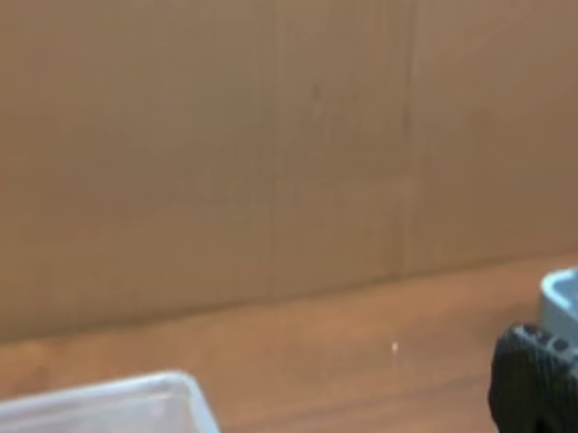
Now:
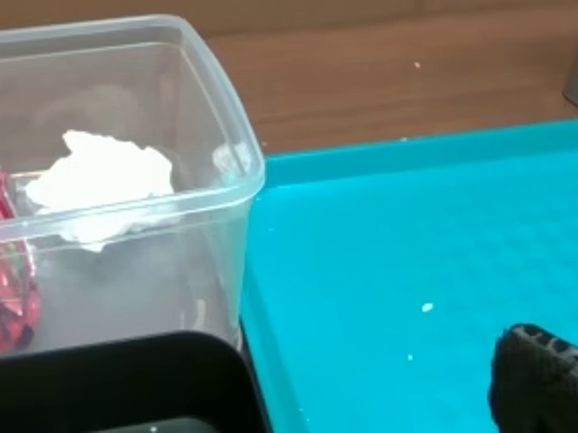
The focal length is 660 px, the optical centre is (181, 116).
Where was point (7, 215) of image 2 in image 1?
out of view
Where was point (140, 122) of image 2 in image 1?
out of view
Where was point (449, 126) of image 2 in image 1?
[421, 428]
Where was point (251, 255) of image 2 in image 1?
out of view
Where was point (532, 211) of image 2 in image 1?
out of view
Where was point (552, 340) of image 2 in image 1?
on the gripper
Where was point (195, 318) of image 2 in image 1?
out of view
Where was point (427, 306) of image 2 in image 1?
out of view
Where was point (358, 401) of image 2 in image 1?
out of view
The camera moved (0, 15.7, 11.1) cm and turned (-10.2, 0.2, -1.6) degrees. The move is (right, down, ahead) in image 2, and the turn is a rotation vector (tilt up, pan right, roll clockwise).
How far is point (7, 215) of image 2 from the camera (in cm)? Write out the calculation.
Same point in image 1: out of view, so can't triangulate
Estimated depth ~ 35.5 cm
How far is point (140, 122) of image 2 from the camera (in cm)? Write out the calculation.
Same point in image 1: out of view, so can't triangulate
Estimated depth ~ 41.7 cm
